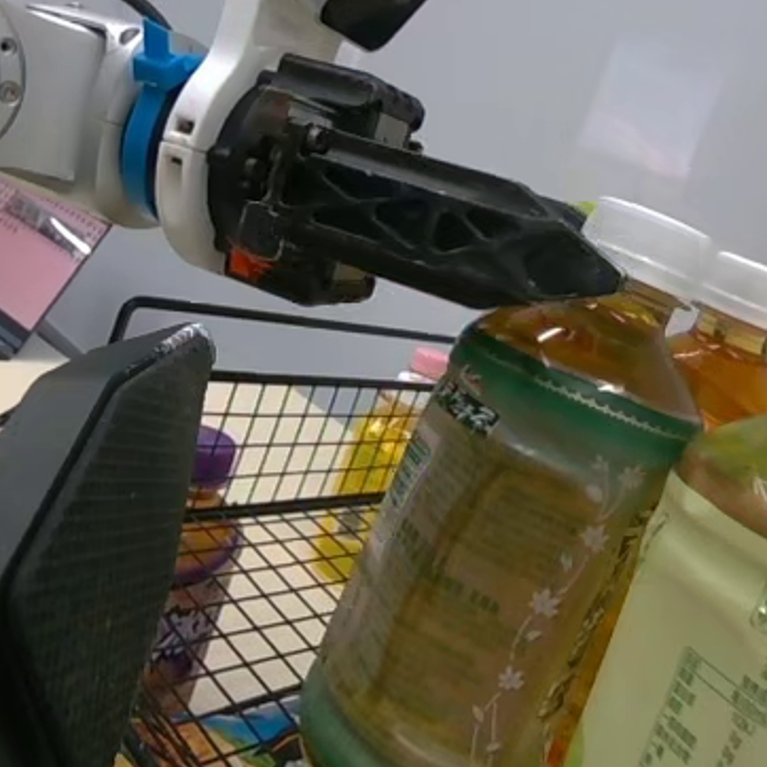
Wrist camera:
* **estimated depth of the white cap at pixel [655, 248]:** 19 cm
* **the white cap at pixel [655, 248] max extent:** 3 cm
